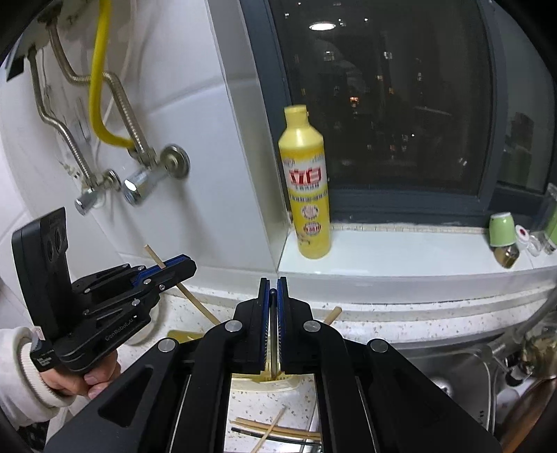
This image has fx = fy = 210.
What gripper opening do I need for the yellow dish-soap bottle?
Somewhere near 5.5 cm.
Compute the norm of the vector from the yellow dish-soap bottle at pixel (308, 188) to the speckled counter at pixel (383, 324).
Looks like 31.4 cm.
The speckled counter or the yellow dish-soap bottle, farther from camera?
It's the speckled counter.
